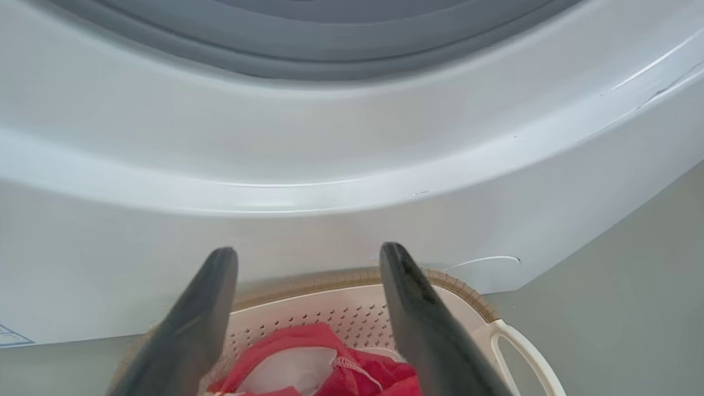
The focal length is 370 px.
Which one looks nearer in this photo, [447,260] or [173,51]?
[173,51]

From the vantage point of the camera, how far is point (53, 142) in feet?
0.474

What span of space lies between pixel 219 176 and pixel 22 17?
105mm

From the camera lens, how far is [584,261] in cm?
51.3

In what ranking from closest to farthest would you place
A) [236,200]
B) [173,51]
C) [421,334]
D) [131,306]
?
[421,334] < [173,51] < [236,200] < [131,306]

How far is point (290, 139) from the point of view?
0.186 metres

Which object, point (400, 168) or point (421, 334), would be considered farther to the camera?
point (400, 168)

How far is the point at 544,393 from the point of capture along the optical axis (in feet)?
0.884

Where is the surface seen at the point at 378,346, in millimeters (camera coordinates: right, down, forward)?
(23, 135, 346)

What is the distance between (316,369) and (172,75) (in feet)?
0.711

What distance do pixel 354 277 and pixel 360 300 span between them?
27 millimetres

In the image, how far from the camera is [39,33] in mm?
109

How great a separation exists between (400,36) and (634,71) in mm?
130

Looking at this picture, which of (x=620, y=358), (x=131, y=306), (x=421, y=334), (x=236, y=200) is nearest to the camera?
(x=421, y=334)

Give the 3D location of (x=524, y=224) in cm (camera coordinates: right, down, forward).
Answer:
(13.0, 2.0, 29.8)

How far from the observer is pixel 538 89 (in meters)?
0.199

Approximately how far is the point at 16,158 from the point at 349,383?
0.760 ft

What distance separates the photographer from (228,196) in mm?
201

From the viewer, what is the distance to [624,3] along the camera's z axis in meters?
0.166

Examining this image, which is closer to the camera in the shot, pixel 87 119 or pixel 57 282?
pixel 87 119

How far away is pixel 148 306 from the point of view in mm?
267

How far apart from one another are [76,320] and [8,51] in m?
0.226

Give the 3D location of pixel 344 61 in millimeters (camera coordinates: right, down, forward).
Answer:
(-4, -58, 157)
